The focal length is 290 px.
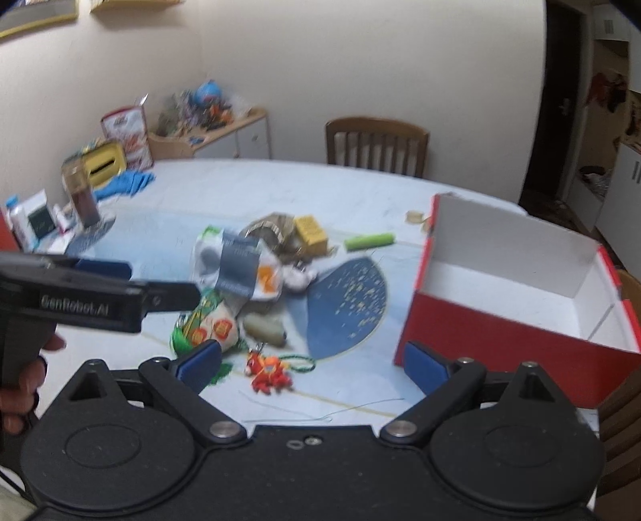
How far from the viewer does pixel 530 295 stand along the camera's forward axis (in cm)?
36.3

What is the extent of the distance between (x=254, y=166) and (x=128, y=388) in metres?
0.784

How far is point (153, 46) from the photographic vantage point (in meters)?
0.866

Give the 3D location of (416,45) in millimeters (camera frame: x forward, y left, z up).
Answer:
(938, -437, 965)

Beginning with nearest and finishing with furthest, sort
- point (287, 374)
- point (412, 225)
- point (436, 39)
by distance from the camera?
point (287, 374) < point (412, 225) < point (436, 39)

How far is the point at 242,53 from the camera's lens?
45.10 inches

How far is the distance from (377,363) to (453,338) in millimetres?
94

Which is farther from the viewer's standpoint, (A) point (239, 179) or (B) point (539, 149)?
(B) point (539, 149)

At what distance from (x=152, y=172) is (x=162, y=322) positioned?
2.302ft

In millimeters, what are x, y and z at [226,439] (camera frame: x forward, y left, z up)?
(53, 18, -34)

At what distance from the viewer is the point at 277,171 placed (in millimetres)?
728

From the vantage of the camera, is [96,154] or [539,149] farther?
[539,149]

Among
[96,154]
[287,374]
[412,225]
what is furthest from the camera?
[96,154]

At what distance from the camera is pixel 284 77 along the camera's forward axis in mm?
1189

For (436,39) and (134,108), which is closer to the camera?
(134,108)

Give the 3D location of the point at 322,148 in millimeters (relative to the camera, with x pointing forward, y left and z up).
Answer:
(1381, -44, 616)

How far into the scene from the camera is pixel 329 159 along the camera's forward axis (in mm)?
1292

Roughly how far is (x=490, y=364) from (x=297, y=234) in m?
0.340

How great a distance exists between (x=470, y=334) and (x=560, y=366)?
107mm

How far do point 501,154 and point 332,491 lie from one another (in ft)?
4.921

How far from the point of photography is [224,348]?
0.992 feet

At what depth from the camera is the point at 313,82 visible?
1176 mm

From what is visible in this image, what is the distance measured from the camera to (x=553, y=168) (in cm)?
217.1
